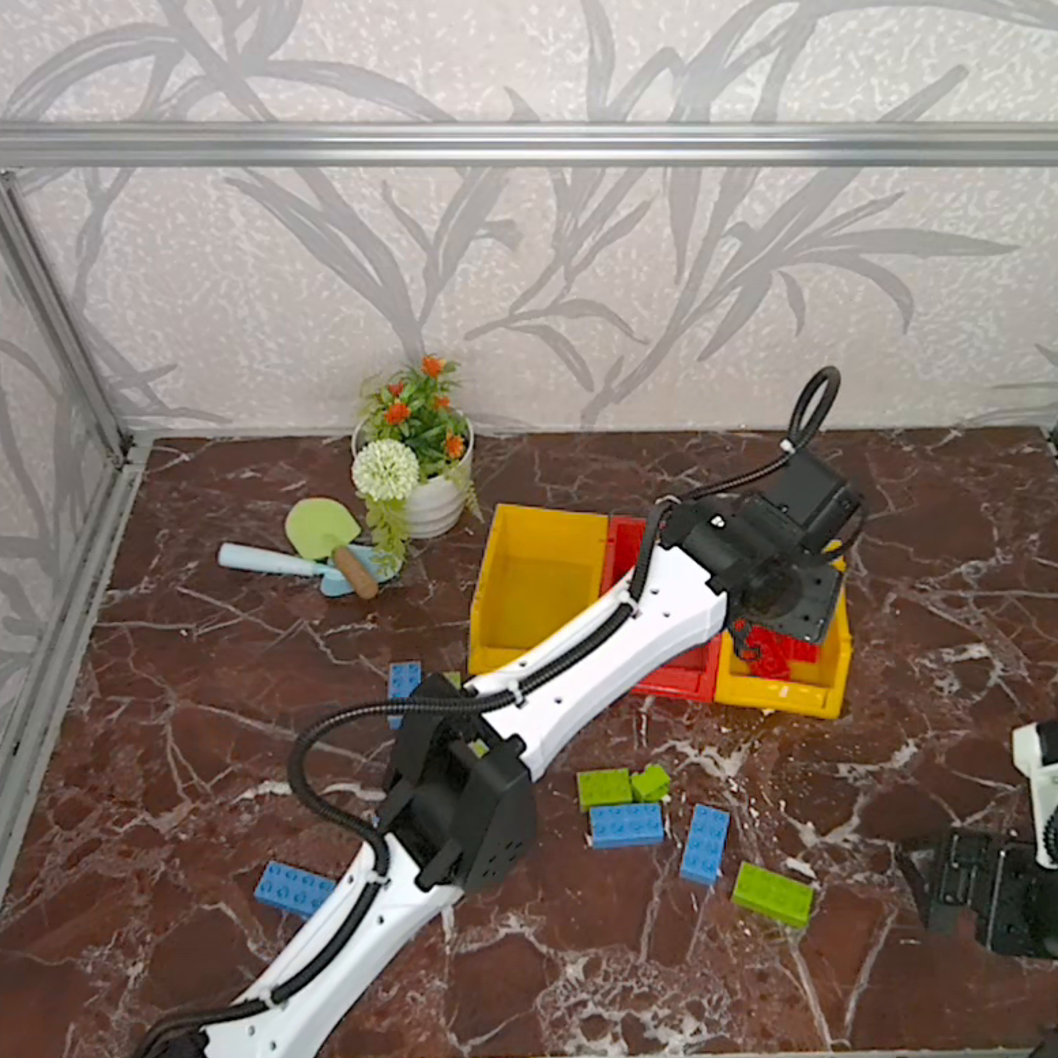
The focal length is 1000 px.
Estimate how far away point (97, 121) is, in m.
0.96
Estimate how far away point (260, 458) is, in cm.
121.7
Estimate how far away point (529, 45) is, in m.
0.91
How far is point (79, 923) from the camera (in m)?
0.87
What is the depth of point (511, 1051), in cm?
80.0
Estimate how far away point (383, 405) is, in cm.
103.7
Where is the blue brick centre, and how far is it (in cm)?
(617, 825), 90.5 cm
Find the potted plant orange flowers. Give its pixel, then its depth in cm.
(413, 458), 101.0 cm
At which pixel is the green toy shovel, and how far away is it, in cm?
(319, 530), 113.9 cm
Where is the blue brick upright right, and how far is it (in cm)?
(706, 838), 89.7 cm
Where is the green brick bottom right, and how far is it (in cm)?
(779, 899), 85.9 cm
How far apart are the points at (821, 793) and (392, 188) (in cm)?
72.6
